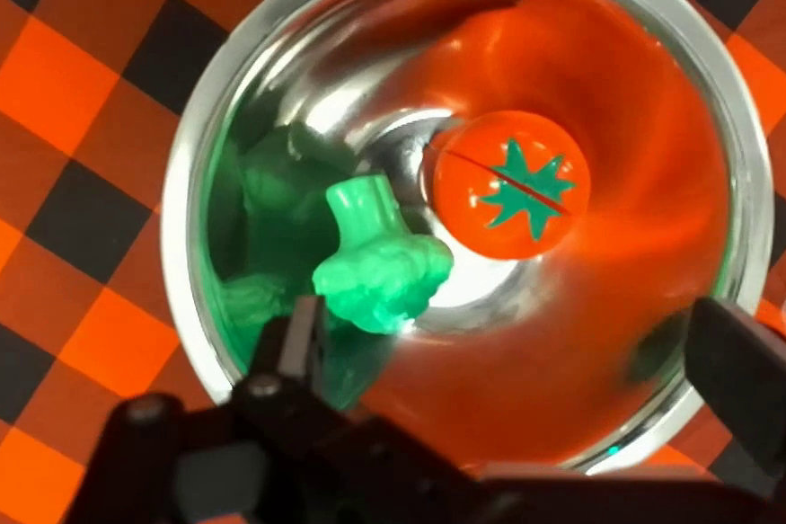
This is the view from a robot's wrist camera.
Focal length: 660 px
The vector from the shiny silver round metal bowl at pixel x=752, y=190 to the round orange-red toy tomato at pixel x=474, y=204 has a length of 87 millimeters.
Looking at the round orange-red toy tomato at pixel x=474, y=204 and the shiny silver round metal bowl at pixel x=752, y=190, what sits nearer the lens is the shiny silver round metal bowl.
In reality, the round orange-red toy tomato at pixel x=474, y=204 is 57 millimeters wide.
